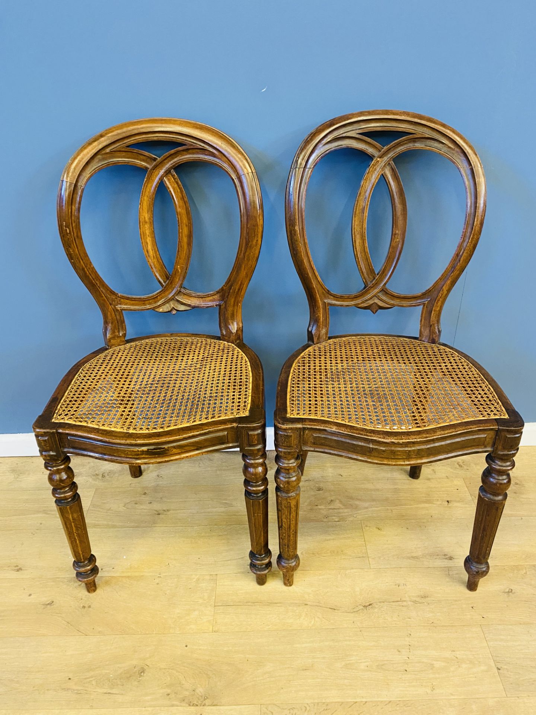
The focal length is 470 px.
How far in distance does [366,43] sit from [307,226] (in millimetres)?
469

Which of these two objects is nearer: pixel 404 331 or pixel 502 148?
pixel 502 148

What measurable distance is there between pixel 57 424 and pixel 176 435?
271 millimetres

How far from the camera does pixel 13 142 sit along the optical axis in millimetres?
1271

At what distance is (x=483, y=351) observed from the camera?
5.15 ft

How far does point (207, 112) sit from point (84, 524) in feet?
3.65

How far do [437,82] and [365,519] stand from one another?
123 cm

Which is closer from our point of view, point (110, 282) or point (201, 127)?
point (201, 127)

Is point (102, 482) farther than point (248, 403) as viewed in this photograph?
Yes

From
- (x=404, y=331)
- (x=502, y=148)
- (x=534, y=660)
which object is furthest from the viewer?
(x=404, y=331)

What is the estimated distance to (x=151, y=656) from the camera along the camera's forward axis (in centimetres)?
110

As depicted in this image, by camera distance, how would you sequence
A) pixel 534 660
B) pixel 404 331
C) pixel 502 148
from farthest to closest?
pixel 404 331 > pixel 502 148 > pixel 534 660

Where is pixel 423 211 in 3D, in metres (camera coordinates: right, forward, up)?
(0.45, 1.36, 0.42)

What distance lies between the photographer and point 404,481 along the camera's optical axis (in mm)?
1573

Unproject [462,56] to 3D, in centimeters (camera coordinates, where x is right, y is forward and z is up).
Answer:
(49, 119, 76)

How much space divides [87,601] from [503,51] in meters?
1.77

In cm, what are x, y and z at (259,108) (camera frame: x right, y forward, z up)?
(-2, 125, 66)

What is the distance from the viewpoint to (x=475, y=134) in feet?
4.16

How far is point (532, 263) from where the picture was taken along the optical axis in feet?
4.71

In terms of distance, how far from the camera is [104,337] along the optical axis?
4.34 ft

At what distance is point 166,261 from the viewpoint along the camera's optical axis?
4.65ft

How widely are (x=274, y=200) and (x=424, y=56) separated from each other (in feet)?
1.70

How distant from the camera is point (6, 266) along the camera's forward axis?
1.42 meters
